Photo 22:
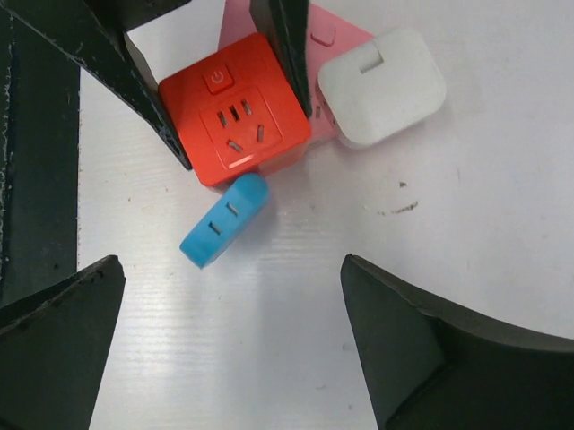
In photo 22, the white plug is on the right.
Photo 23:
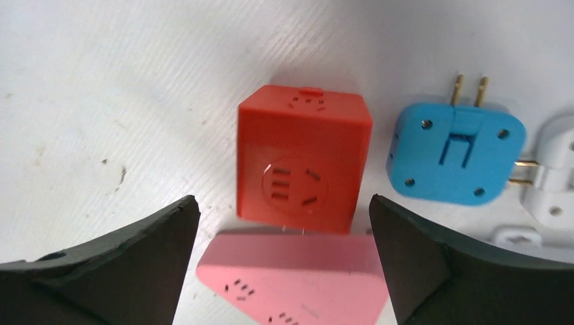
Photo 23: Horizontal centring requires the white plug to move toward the left.
